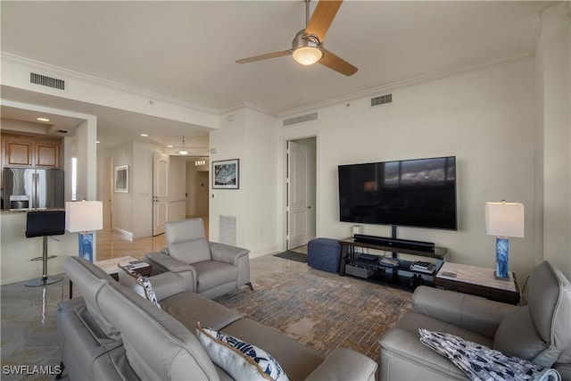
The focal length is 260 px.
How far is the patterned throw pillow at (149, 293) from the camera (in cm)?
163.8
